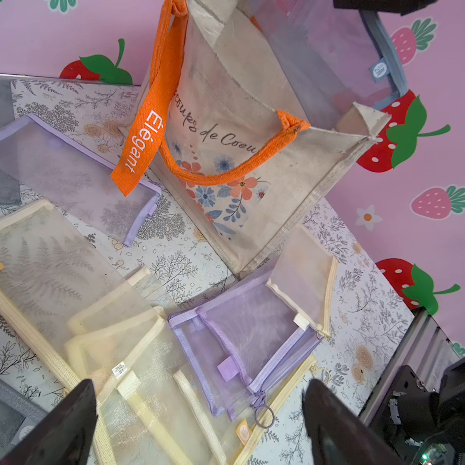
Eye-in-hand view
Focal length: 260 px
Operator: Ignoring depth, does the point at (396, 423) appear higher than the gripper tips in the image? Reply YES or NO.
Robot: NO
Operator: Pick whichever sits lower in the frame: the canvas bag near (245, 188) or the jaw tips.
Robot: the jaw tips
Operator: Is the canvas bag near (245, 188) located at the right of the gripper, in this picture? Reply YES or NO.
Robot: YES
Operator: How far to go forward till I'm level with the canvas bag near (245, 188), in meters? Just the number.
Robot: 0.269
